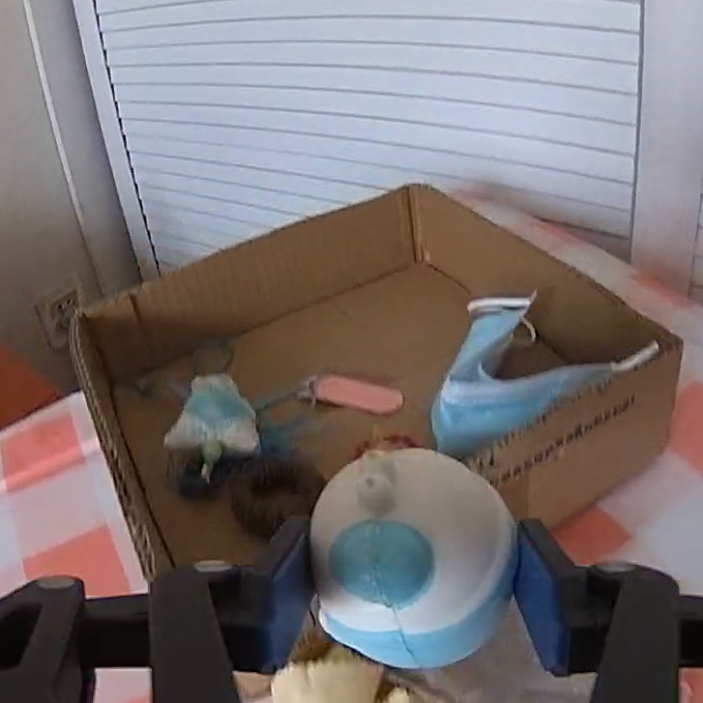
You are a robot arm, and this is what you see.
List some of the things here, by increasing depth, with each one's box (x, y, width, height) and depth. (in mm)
- blue face mask: [431, 298, 229, 159], 330 mm
- brown hair scrunchie: [228, 458, 98, 81], 338 mm
- brown cardboard box: [72, 187, 610, 389], 507 mm

